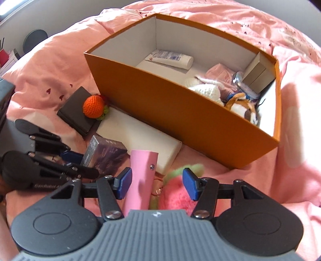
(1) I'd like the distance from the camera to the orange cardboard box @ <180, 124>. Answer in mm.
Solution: 207 mm
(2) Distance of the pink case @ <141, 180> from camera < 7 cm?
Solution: no
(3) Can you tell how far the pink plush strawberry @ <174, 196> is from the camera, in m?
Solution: 0.161 m
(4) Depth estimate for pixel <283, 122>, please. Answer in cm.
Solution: 20.7 cm
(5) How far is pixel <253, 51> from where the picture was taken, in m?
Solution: 0.226 m
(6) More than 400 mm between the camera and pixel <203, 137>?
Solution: no
